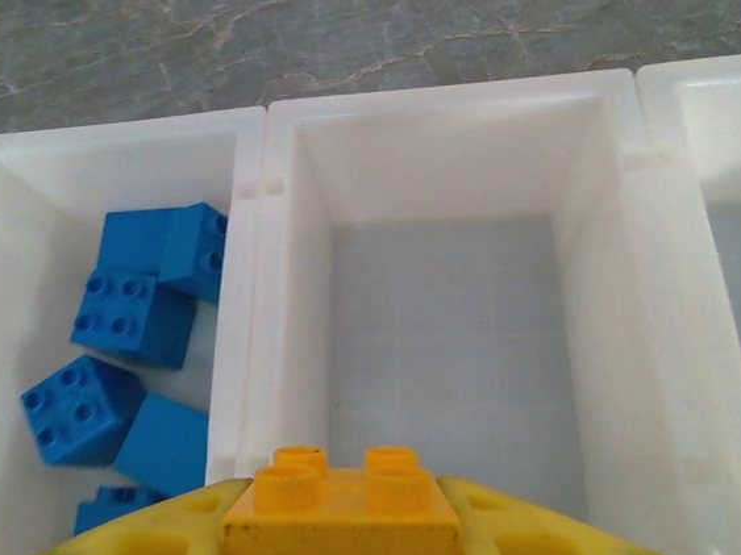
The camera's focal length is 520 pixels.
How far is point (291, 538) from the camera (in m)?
0.07
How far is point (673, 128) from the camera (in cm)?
15.2
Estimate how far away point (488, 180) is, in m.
0.20
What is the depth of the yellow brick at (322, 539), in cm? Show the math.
Actual size ~ 3.2 cm
Endpoints: (221, 539), (463, 539)
Size in pixels = 463 - 221 = 242 px
Distance = focal length * actual size / size in pixels = 520 * 3.2 / 242 = 6.9 cm
